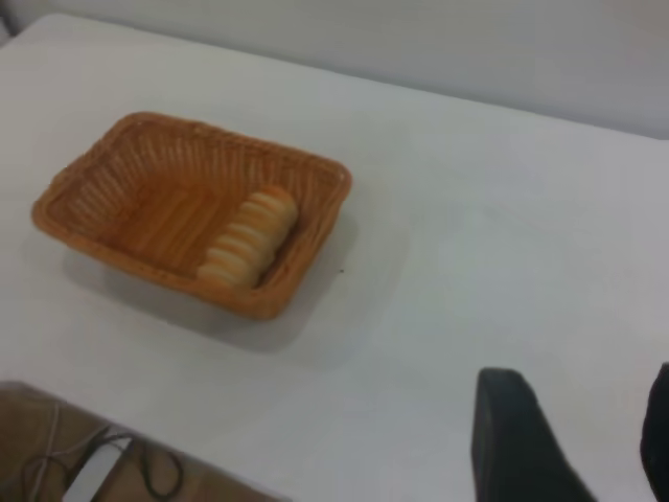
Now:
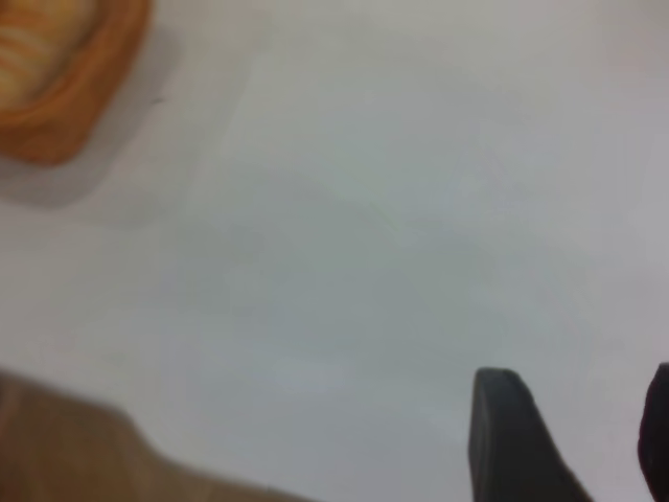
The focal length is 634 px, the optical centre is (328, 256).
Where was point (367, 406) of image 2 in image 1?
out of view
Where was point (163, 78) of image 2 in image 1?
[345, 253]
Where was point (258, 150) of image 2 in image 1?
[417, 313]
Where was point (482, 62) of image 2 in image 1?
[615, 238]
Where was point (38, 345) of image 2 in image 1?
[249, 465]
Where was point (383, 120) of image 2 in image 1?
[523, 289]
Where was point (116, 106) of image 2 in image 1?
[310, 275]
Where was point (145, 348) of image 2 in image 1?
[326, 475]
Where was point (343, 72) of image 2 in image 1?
[489, 247]
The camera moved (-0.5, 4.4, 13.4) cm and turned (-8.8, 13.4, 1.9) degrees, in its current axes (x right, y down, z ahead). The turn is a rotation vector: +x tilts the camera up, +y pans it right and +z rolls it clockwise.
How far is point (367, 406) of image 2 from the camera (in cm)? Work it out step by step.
Match in image 1: out of view, so can't triangulate
Depth by eye ≈ 43.1 cm
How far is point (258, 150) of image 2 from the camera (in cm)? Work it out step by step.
Match in image 1: (417, 313)
Lens distortion: small
Corrected for the turn = (417, 313) rotated by (8.8, -13.4, -1.9) degrees = (268, 214)
Disparity in y = 214 - 150 = 64 px
Pixels from centre = 214 - 256 = -42 px
Depth = (focal length × move down - pixels from centre × move ahead) / disparity = (634 × 4.4 - (-42) × 13.4) / 64 = (2789.6 - (-562.8)) / 64 = 3352.4 / 64 = 52.4 cm
